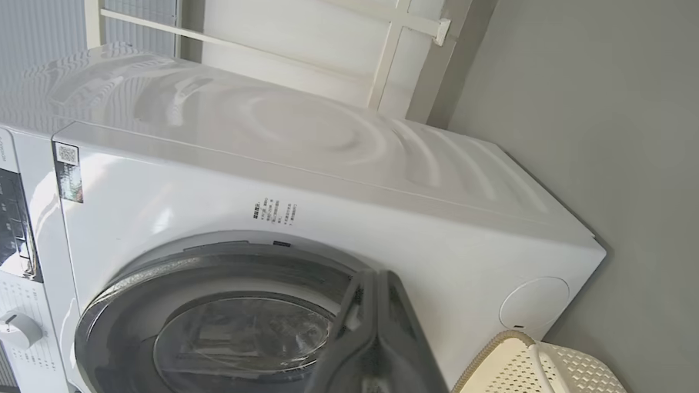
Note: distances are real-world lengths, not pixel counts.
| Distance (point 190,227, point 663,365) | 0.565 m. |
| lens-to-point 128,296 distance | 0.418 m. |
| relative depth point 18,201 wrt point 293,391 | -0.214 m. |
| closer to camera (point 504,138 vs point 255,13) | Point 504,138. |
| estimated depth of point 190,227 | 0.431 m. |
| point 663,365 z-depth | 0.399 m. |
